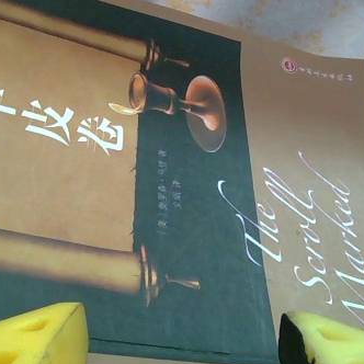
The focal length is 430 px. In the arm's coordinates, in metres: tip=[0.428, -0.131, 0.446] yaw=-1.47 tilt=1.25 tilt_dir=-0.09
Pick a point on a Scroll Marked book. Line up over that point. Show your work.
Scroll Marked book: at (107, 165)
Spot straight below the gripper: (149, 361)
Gap right in the image: about -0.020 m
Gap up in the image: about 0.055 m
Image right, in the arm's axes = (cos(yaw), sin(yaw)) = (cos(-1.47), sin(-1.47)) = (0.101, -0.995)
Image up, in the arm's axes = (-sin(yaw), cos(yaw)) = (0.995, 0.101)
Move = gap right * image right + gap up * image up = -0.020 * (0.101, -0.995) + 0.055 * (0.995, 0.101) = (0.053, 0.025) m
New position = tip + move = (0.428, -0.131) + (0.053, 0.025) = (0.481, -0.106) m
Distance to move = sqrt(0.053^2 + 0.025^2) = 0.059 m
Lined up to begin with (within 0.02 m)? 0.059 >= 0.02, so no
